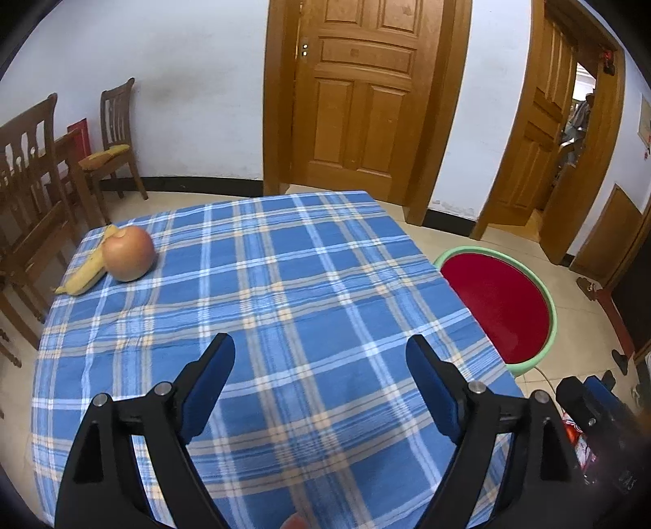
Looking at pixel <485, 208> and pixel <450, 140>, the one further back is pixel <485, 208>.
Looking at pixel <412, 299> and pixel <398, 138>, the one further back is pixel <398, 138>.
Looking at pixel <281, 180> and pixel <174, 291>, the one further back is pixel <281, 180>.
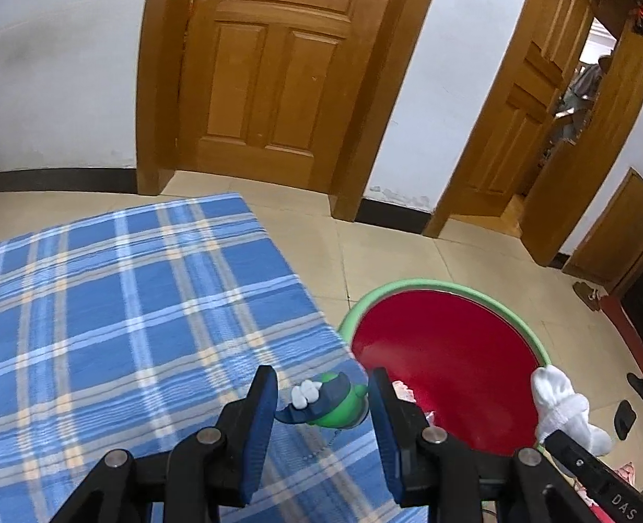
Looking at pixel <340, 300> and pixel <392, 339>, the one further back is pixel <340, 300>.
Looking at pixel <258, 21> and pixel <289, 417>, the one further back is pixel <258, 21>.
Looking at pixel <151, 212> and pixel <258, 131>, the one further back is pixel <258, 131>.
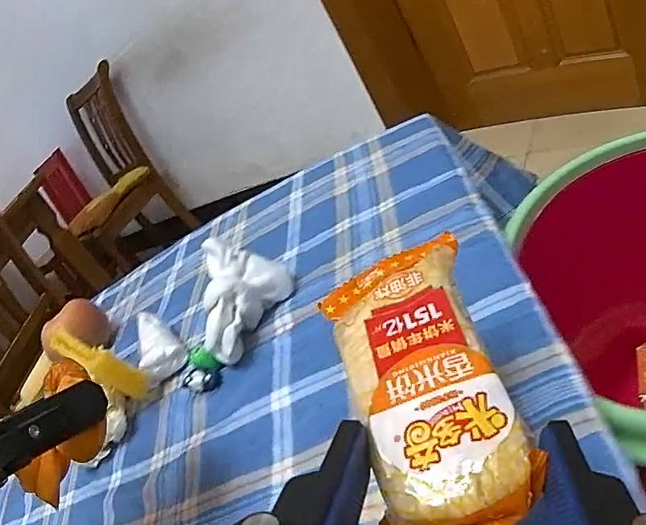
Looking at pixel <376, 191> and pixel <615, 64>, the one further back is pixel <615, 64>.
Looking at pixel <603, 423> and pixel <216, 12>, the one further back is pixel <216, 12>.
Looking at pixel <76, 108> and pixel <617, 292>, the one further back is pixel <76, 108>.
